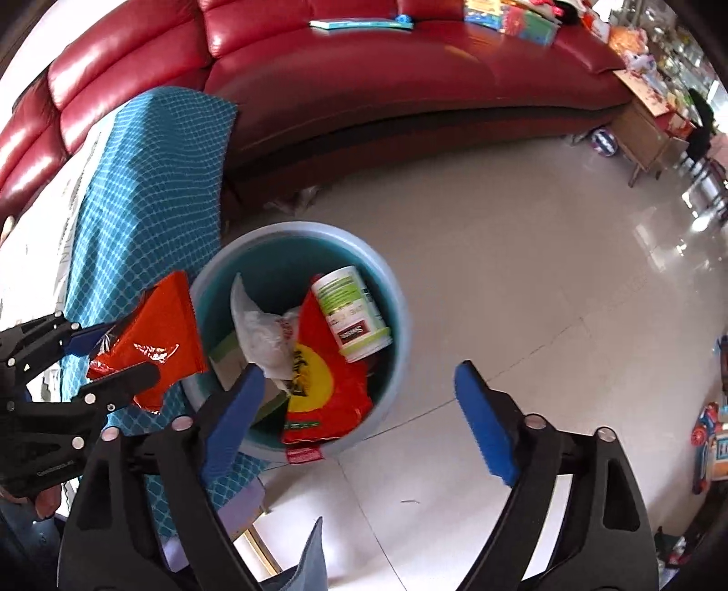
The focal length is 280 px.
Let me know the depth of the spot at pixel (448, 450).
(1) 29.6 centimetres
(2) 55.5 centimetres
2
what's the gap in depth from the spot at pixel (240, 471) to the spot at pixel (435, 220)
(1) 35.5 centimetres
(2) 55.0 centimetres
(3) 22.9 centimetres
2
What distance is the spot at pixel (382, 405) from the camera at?
(1) 21.2 centimetres
(2) 35.4 centimetres
1
